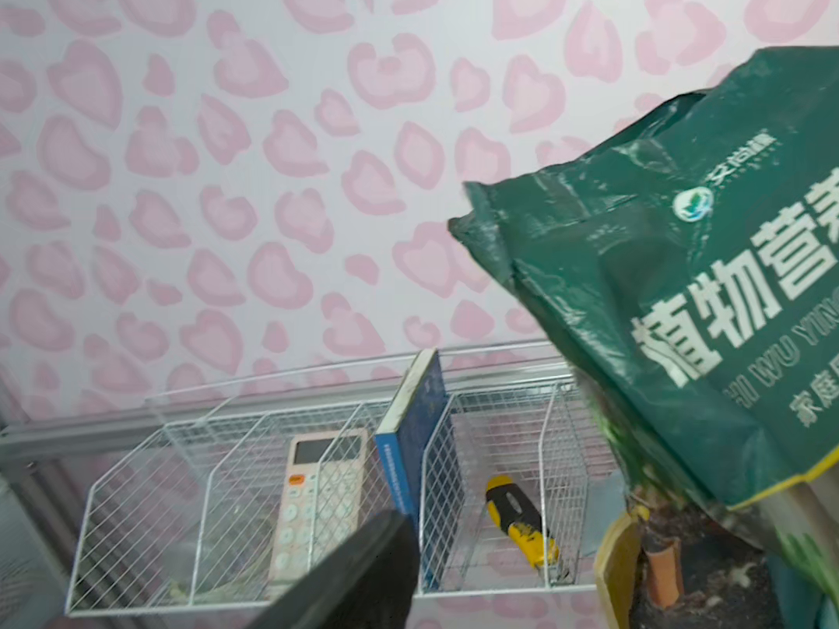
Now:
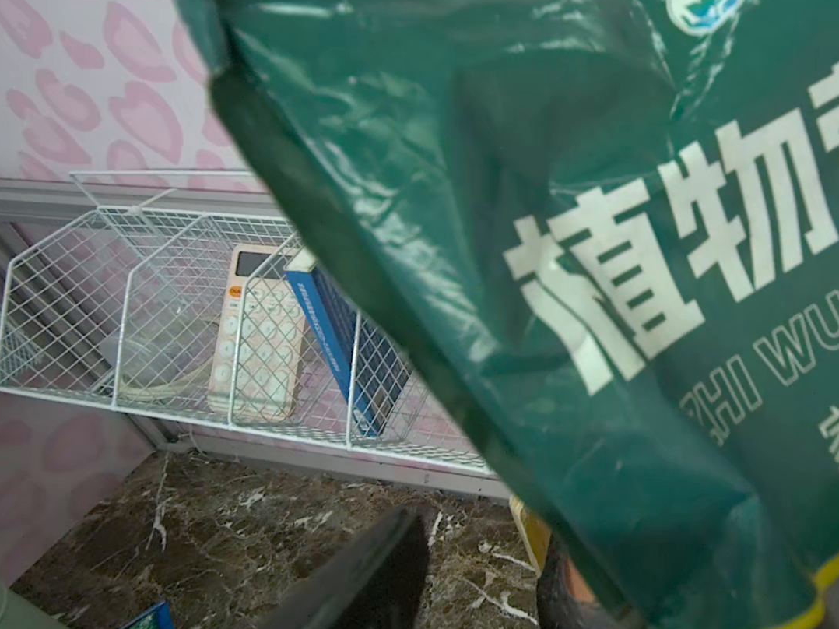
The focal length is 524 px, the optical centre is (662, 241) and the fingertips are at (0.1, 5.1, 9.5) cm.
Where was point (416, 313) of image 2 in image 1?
[599, 364]
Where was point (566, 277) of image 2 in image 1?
[656, 342]
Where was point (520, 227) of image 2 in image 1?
[633, 322]
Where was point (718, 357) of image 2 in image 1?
[732, 375]
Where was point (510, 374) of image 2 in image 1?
[644, 383]
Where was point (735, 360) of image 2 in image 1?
[741, 377]
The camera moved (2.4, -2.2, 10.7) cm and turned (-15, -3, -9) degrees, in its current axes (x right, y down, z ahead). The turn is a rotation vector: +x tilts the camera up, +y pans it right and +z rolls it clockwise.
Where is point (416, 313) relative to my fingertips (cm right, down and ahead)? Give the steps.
In image 1: (599, 364)
Lens distortion: small
Corrected for the turn = (599, 364) rotated by (15, 3, 9) degrees = (621, 216)
Shift in x = 621 - 416 = 205 px
Pixels from centre = 621 - 662 = -41 px
Depth = (focal length · move right - pixels from centre · move ahead) / shift = (524 · 2.4 - (-41) · 10.7) / 205 = (1257.6 - (-438.7)) / 205 = 1696.3 / 205 = 8.3 cm
Right of the camera = (x - centre x) · depth / focal length = (416 - 662) · 8.3 / 524 = -3.9 cm
Down from the camera = (y - centre y) · depth / focal length = (313 - 241) · 8.3 / 524 = 1.1 cm
Offset = (right, down, depth) - fingertips = (-3.9, 1.1, 8.3) - (0.1, 5.1, 9.5) = (-4.0, -4.0, -1.2) cm
Would closing now pinch that exact spot? no
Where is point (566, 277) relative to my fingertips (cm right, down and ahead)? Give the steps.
In image 1: (656, 342)
Lens distortion: small
Corrected for the turn = (656, 342) rotated by (15, 3, 9) degrees = (679, 204)
Shift in x = 679 - 566 = 113 px
Pixels from centre = 679 - 662 = 17 px
Depth = (focal length · move right - pixels from centre · move ahead) / shift = (524 · 2.4 - 17 · 10.7) / 113 = (1257.6 - 181.9) / 113 = 1075.7 / 113 = 9.5 cm
Right of the camera = (x - centre x) · depth / focal length = (566 - 662) · 9.5 / 524 = -1.7 cm
Down from the camera = (y - centre y) · depth / focal length = (277 - 241) · 9.5 / 524 = 0.7 cm
Offset = (right, down, depth) - fingertips = (-1.7, 0.7, 9.5) - (0.1, 5.1, 9.5) = (-1.8, -4.4, 0.0) cm
Would closing now pinch that exact spot? no
